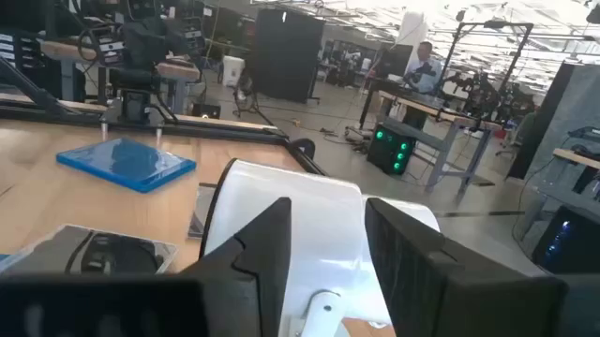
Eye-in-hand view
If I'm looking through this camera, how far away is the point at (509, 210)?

Roughly 3.239 metres.

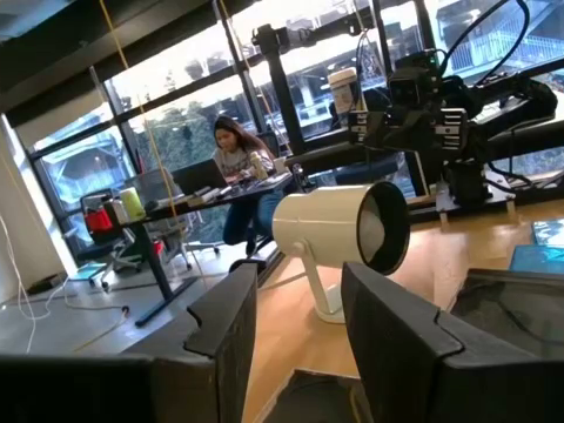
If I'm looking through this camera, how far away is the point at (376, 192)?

Roughly 0.452 metres.

